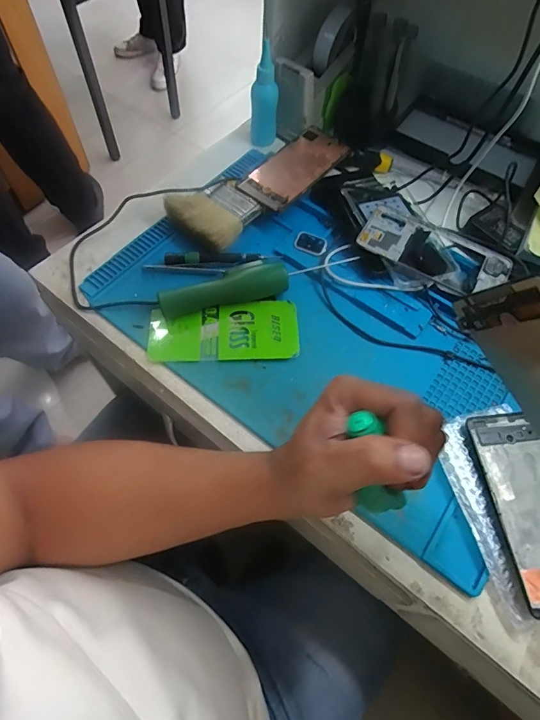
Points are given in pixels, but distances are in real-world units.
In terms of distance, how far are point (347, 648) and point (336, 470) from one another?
34.4 cm

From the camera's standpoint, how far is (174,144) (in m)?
1.736

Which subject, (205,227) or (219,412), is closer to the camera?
(219,412)

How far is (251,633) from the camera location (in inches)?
18.24

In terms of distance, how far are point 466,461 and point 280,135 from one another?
474mm

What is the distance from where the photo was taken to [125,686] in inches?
10.00

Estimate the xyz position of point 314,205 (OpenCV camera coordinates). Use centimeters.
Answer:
(5.5, -19.0, 51.2)

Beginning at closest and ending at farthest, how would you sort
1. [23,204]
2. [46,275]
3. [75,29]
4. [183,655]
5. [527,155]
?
1. [183,655]
2. [46,275]
3. [527,155]
4. [75,29]
5. [23,204]

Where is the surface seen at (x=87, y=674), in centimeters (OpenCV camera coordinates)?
(-10.7, 18.6, 24.5)

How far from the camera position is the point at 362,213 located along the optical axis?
49.3 cm

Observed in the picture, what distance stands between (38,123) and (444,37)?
107.1 centimetres

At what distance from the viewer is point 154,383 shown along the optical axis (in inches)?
16.75

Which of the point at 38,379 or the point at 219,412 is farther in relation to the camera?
the point at 38,379

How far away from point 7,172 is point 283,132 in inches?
44.26

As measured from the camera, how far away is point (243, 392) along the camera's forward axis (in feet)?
1.350

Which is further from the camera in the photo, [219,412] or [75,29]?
[75,29]

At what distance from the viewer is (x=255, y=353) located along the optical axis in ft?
1.385

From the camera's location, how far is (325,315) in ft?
1.478

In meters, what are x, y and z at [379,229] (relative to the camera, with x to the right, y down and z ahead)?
(0.124, -0.148, 0.472)

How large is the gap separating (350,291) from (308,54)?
36.4 centimetres

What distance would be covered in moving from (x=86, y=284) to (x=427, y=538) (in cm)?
42.0

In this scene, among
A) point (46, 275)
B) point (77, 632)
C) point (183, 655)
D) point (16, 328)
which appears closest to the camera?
point (77, 632)

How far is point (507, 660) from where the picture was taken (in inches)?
12.41
